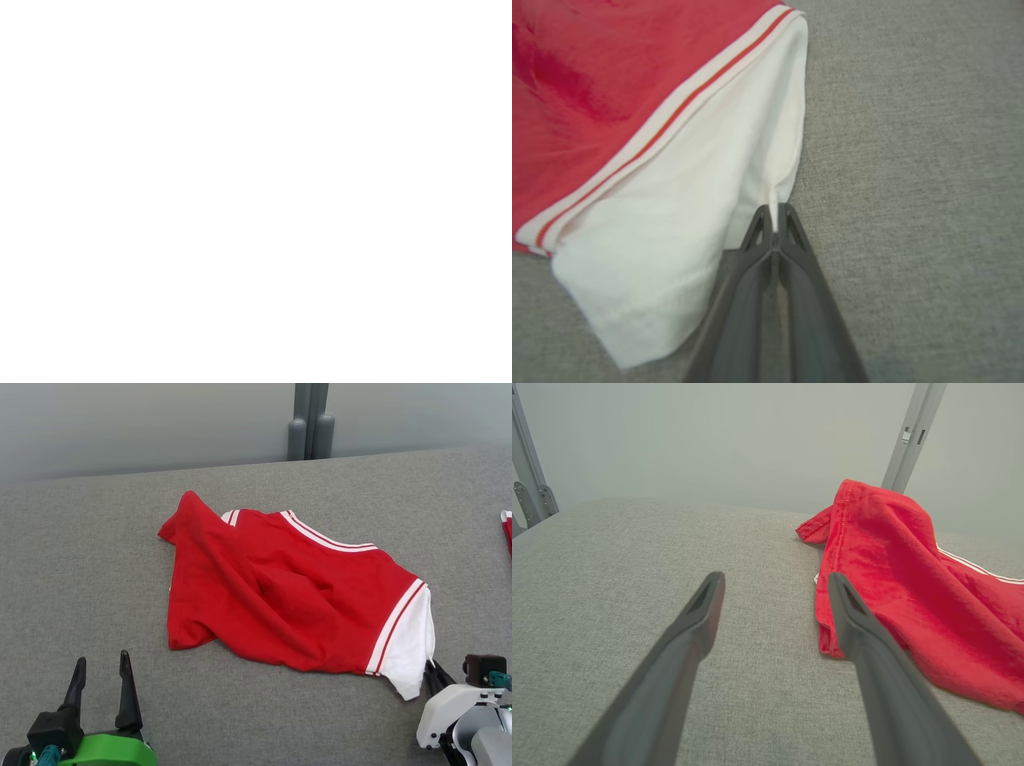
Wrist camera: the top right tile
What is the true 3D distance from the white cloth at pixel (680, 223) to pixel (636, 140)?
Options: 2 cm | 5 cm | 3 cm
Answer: 5 cm
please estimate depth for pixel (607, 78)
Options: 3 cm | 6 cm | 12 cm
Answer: 12 cm
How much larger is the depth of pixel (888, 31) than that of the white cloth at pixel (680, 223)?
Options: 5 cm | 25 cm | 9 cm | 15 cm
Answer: 5 cm
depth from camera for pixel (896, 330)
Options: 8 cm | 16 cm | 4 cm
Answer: 8 cm
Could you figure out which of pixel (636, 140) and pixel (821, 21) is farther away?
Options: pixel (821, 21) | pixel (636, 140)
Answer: pixel (821, 21)
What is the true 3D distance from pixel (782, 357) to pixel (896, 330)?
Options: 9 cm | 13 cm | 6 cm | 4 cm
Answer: 4 cm
